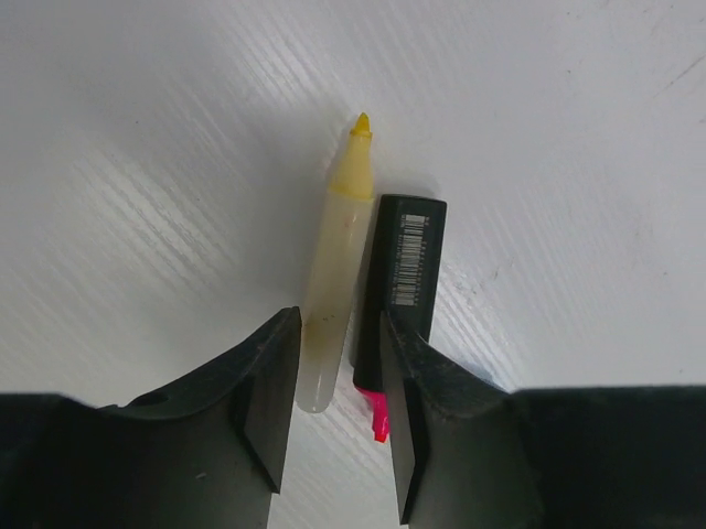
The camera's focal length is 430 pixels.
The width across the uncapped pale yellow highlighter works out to 17 mm.
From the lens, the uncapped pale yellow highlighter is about 150 mm away.
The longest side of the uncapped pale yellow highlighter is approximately 108 mm.
